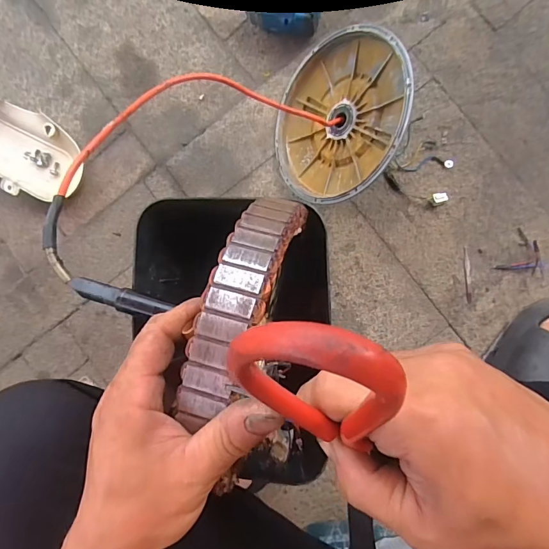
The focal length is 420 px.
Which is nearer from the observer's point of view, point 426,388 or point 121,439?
point 426,388

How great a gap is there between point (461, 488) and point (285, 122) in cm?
56.7

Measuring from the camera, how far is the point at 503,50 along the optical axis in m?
0.57

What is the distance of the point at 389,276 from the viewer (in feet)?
2.01

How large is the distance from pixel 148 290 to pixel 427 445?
0.865ft

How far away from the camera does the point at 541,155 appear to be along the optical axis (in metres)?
0.57

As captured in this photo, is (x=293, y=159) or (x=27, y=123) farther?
(x=27, y=123)

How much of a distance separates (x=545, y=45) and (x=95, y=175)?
0.69m

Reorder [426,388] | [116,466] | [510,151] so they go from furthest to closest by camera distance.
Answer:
[510,151] > [116,466] > [426,388]

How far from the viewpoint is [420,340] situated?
1.993 feet

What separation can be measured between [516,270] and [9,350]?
32.30 inches

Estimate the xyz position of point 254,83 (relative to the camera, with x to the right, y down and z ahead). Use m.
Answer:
(-0.031, -0.292, 0.637)

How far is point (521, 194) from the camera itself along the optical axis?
0.58 meters

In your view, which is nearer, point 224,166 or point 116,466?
point 116,466

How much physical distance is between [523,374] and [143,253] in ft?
1.60

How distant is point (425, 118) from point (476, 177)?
0.364 ft

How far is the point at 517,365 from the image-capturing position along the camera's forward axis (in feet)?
1.77

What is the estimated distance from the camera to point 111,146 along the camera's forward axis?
2.224 ft

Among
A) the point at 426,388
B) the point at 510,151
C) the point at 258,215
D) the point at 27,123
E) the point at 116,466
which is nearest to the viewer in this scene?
the point at 426,388

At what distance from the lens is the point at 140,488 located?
191 mm

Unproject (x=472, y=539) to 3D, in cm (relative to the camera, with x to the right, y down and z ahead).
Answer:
(7.1, 9.4, 14.9)

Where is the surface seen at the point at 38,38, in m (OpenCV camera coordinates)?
(-0.390, -0.391, 0.689)

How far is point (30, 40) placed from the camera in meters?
0.69
